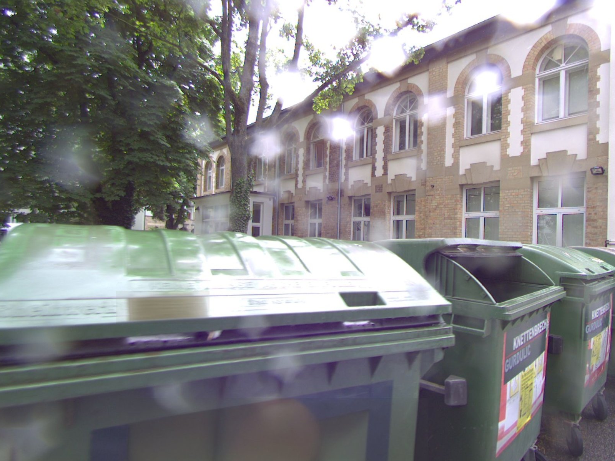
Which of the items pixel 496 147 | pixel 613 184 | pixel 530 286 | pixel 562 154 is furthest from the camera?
pixel 496 147

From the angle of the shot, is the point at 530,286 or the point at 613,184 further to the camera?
the point at 613,184

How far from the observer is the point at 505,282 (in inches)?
100

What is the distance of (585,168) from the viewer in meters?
8.68

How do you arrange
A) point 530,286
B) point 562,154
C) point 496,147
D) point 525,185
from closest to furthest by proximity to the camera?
point 530,286 → point 562,154 → point 525,185 → point 496,147

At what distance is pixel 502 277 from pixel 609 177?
814 centimetres

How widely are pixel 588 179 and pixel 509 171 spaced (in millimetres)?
1940

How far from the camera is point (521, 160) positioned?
9875 mm

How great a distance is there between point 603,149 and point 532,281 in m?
8.36

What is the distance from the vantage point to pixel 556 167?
29.8 feet

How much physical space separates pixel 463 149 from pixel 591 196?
12.3 feet

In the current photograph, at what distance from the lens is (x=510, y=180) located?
10.1 metres

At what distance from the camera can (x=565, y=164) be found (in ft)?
29.4

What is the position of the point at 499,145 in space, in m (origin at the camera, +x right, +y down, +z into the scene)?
(5.82, -2.33, 10.38)

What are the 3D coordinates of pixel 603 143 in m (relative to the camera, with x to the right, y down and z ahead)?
(7.23, -1.96, 8.31)

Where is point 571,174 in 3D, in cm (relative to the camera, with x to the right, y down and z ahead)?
(719, -141, 929)

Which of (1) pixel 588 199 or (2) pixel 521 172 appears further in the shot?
(2) pixel 521 172

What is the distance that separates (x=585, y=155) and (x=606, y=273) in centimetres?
716

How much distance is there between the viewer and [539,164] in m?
9.43

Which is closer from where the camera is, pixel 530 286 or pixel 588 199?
pixel 530 286

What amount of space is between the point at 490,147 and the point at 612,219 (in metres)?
3.62

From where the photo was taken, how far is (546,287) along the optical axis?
245 cm

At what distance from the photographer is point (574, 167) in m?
8.85
